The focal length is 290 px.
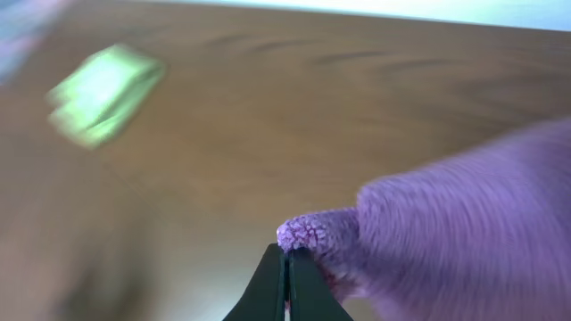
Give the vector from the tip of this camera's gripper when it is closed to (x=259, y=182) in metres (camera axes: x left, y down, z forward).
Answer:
(0.031, -0.005, 0.286)

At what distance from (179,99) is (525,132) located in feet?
1.540

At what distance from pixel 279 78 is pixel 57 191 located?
0.413 metres

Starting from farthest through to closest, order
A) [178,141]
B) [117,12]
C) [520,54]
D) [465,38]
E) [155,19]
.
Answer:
[117,12] → [155,19] → [178,141] → [465,38] → [520,54]

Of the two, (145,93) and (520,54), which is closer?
(520,54)

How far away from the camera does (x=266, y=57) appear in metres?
0.458

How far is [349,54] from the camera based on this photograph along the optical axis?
416 millimetres

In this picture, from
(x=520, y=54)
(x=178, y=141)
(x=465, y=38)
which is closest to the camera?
(x=520, y=54)

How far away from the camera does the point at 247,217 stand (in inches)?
14.49

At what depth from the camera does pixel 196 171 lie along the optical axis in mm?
415

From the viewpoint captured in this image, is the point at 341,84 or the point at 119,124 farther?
the point at 119,124

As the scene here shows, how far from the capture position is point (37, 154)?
528mm

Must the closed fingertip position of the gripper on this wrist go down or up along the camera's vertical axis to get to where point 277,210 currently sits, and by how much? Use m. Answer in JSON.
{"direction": "down", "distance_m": 0.029}

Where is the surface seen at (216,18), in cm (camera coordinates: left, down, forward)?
(12.2, -25.9, 52.8)

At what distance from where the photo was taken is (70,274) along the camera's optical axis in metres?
0.411

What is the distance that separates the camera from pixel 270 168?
15.12 inches

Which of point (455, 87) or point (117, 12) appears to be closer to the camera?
point (455, 87)

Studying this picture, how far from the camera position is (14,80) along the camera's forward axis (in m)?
0.643

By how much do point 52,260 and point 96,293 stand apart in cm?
10.7

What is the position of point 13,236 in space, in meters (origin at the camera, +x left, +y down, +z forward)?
(0.441, 0.127, 0.470)

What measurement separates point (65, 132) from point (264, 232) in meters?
0.439

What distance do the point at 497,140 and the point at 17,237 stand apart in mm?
702

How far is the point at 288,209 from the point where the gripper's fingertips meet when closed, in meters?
0.263

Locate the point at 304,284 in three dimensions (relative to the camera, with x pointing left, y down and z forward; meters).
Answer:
(-0.005, 0.028, 0.065)

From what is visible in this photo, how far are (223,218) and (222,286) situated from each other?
0.271 feet

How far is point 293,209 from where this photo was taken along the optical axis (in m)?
0.355

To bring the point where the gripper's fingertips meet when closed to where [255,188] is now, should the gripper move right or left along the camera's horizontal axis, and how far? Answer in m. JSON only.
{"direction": "left", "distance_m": 0.035}
